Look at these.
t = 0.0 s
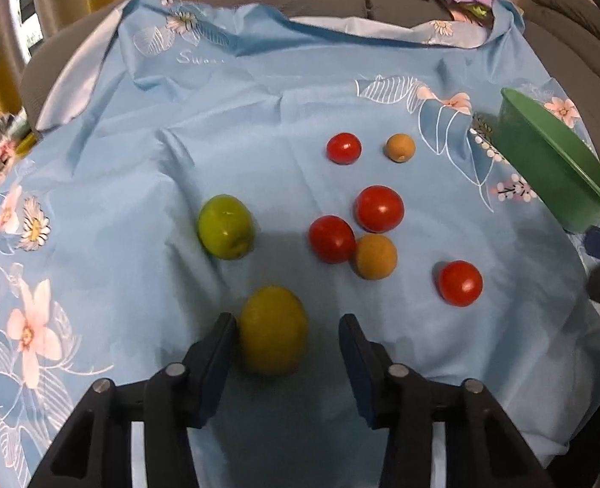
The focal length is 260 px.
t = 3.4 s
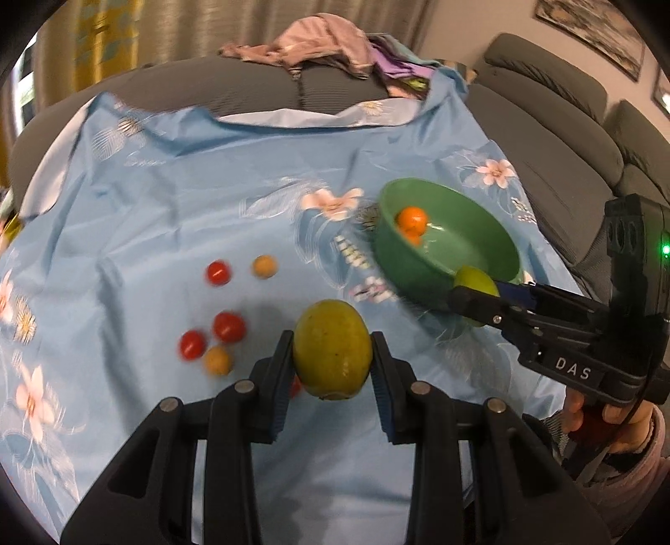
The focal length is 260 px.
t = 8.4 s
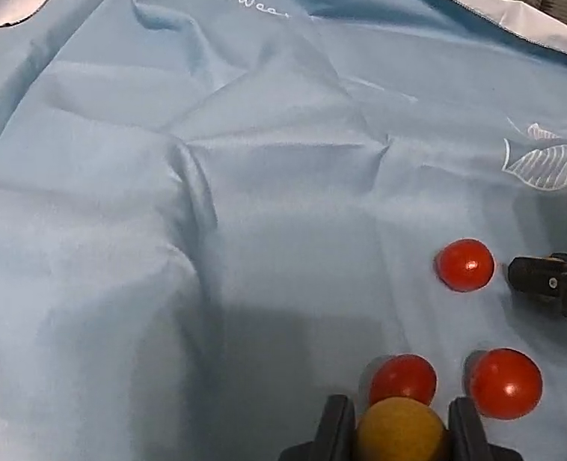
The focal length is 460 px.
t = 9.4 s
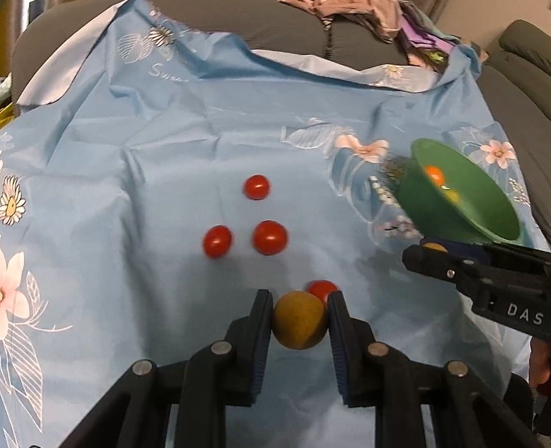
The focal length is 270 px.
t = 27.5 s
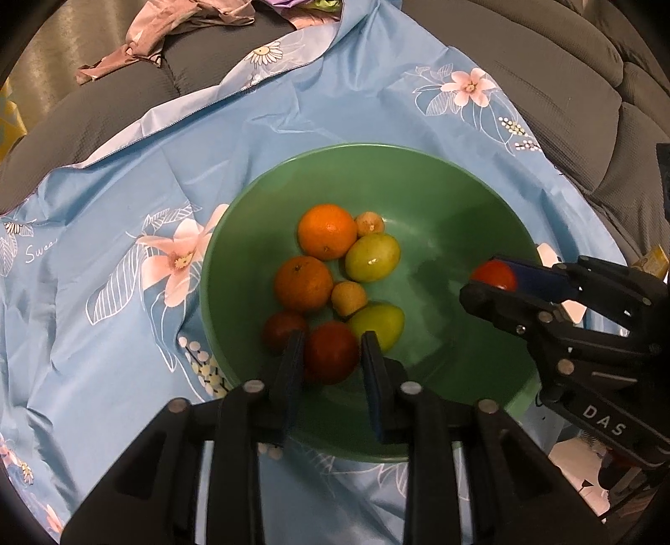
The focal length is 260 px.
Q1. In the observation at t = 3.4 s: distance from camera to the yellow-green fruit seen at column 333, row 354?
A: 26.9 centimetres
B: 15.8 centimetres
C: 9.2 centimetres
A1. C

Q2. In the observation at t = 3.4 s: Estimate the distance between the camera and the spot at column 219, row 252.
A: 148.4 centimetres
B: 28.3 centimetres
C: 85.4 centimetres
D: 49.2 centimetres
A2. B

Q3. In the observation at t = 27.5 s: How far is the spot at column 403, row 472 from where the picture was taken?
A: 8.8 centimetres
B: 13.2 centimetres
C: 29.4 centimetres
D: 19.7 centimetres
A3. B

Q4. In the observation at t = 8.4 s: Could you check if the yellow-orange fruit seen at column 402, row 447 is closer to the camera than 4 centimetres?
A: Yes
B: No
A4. B

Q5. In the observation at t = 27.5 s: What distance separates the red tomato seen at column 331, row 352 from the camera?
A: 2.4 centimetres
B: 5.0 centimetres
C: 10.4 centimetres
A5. C

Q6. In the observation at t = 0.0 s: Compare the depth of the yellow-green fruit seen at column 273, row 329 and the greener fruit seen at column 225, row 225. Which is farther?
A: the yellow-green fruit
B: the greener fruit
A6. B

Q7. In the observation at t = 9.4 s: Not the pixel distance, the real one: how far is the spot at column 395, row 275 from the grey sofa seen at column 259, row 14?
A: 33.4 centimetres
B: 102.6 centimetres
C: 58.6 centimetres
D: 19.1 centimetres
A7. C

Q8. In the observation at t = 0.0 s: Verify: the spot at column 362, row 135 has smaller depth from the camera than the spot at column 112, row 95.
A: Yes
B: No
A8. A

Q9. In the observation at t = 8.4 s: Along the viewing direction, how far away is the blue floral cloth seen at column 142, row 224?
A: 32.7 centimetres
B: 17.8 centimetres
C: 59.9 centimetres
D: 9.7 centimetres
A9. B

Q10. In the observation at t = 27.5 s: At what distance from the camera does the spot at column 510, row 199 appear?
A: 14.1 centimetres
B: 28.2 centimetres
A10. B

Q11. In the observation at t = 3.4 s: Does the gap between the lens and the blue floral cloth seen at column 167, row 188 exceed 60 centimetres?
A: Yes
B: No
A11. B

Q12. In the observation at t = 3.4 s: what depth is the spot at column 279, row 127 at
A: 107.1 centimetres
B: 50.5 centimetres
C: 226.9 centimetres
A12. B

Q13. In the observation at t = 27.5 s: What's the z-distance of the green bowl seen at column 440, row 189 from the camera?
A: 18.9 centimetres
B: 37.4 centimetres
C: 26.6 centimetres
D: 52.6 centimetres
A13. A

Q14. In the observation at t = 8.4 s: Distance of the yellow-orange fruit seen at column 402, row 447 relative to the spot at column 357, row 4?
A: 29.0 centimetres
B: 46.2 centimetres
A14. B

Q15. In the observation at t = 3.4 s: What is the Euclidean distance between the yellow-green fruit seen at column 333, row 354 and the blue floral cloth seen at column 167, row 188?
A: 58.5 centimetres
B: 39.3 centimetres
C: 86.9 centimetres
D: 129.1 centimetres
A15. B

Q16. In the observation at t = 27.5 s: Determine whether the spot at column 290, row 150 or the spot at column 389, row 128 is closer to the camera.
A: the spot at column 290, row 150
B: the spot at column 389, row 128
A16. A

